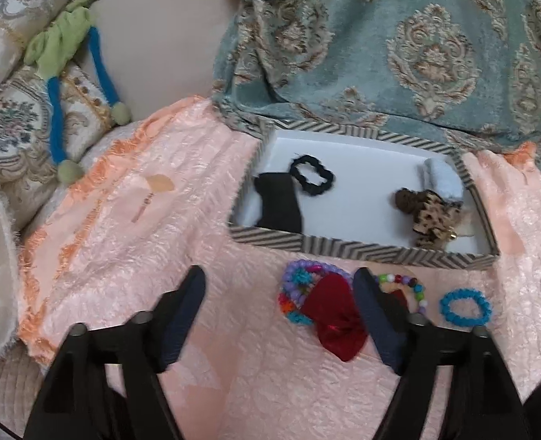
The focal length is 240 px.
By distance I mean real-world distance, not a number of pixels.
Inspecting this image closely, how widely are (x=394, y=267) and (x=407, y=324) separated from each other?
0.193 metres

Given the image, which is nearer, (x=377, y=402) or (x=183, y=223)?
(x=377, y=402)

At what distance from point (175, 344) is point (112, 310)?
0.631 feet

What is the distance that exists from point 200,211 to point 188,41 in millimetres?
471

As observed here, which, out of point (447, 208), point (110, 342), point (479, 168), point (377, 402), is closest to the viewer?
point (110, 342)

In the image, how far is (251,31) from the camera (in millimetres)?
366

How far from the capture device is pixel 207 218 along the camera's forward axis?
0.295 meters

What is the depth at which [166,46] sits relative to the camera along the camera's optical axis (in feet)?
1.527

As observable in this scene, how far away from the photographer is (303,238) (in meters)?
0.236

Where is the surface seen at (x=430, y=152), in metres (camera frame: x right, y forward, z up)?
(0.278, 0.343, 0.116)

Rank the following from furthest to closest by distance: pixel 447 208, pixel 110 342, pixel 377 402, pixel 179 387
pixel 447 208
pixel 179 387
pixel 377 402
pixel 110 342

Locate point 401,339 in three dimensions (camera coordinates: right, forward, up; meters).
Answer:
(0.042, 0.063, -0.039)

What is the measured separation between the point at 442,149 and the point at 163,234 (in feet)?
1.479

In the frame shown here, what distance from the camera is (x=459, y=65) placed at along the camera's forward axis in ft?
0.985

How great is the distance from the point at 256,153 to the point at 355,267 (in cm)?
20.0

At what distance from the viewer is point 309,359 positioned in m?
0.187

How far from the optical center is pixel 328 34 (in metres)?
0.343

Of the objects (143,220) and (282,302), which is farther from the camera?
(143,220)

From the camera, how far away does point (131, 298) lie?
0.212 metres

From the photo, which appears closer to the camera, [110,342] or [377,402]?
[110,342]

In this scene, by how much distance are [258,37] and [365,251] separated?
416mm

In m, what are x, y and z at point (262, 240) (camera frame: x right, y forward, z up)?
(-0.009, 0.258, -0.022)

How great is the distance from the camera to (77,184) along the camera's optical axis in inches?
14.47
